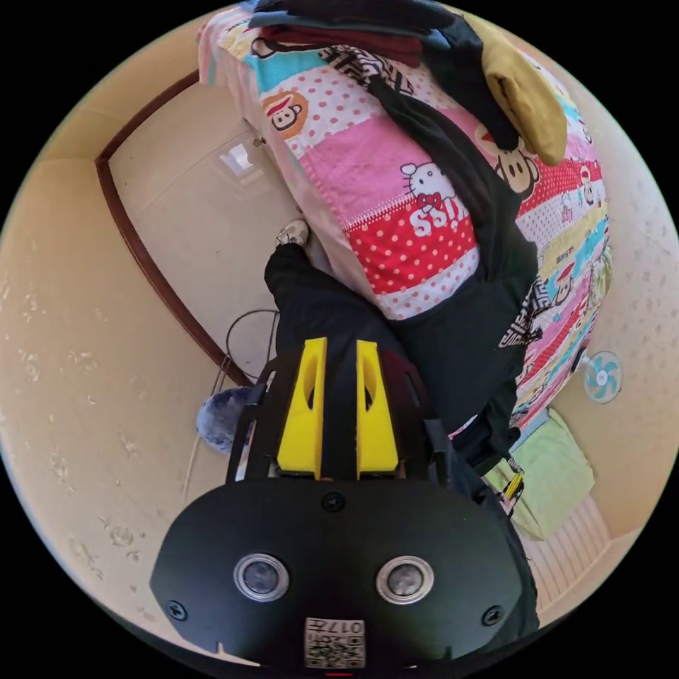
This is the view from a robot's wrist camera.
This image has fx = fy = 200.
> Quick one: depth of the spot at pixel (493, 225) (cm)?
27 cm
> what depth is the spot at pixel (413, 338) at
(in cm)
40 cm
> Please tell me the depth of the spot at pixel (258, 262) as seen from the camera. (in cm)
100 cm
